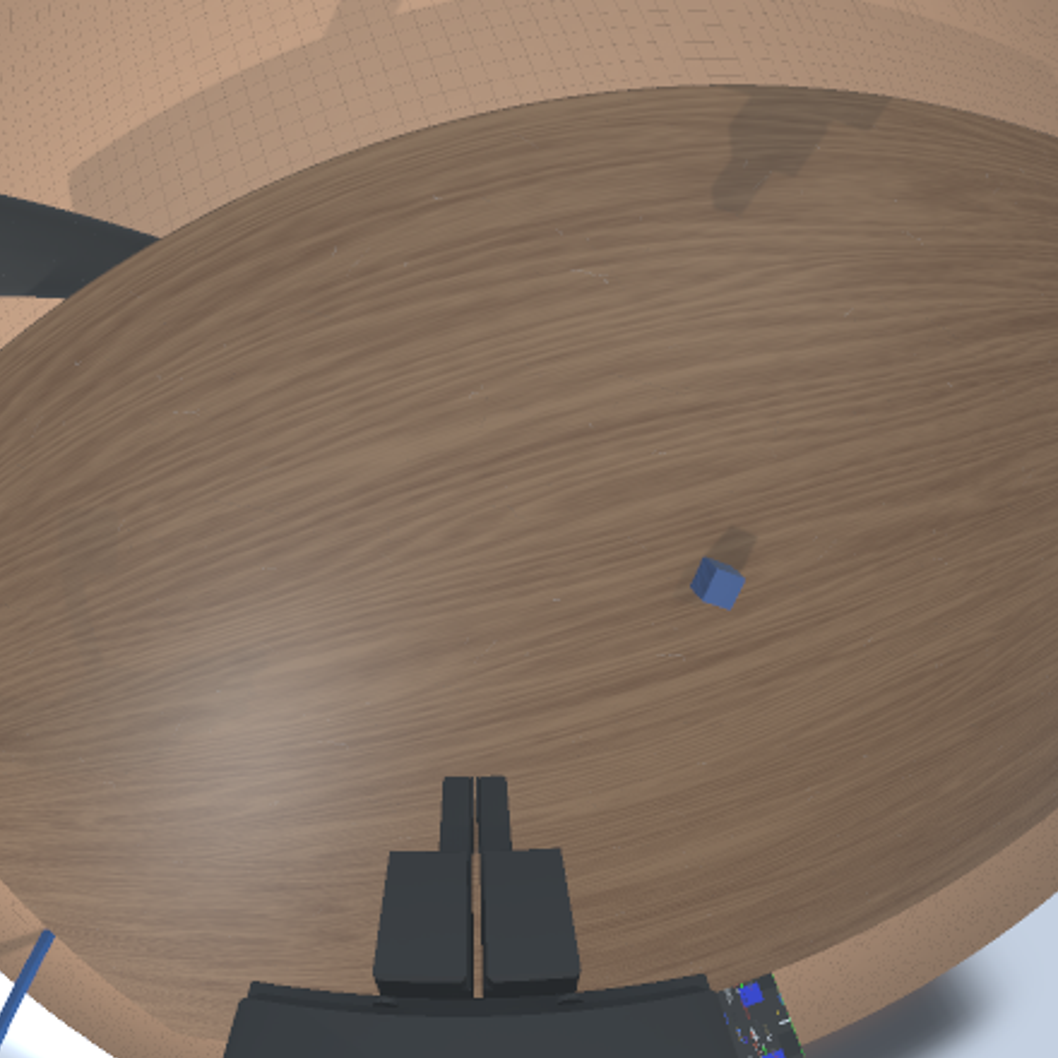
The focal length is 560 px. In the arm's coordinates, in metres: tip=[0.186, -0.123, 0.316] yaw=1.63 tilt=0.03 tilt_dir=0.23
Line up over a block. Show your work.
Block: pixel (717, 583)
Spot straight below the gripper: (471, 548)
Gap right in the picture ≈ 0.159 m
Gap up in the picture ≈ -0.017 m
Picture right, in the arm's axes = (cos(yaw), sin(yaw)) = (cos(1.63), sin(1.63)) = (-0.059, 0.998)
Picture up, in the arm's axes = (-sin(yaw), cos(yaw)) = (-0.998, -0.059)
Move = gap right × picture right + gap up × picture up = 0.159 × (-0.059, 0.998) + (-0.017) × (-0.998, -0.059) = (0.008, 0.160) m
New position = tip + move = (0.186, -0.123) + (0.008, 0.160) = (0.194, 0.037) m
Length of the move = √(0.008² + 0.160²) = 0.160 m
Already lined up (within 0.02 m)? 0.160 ≥ 0.02, so no
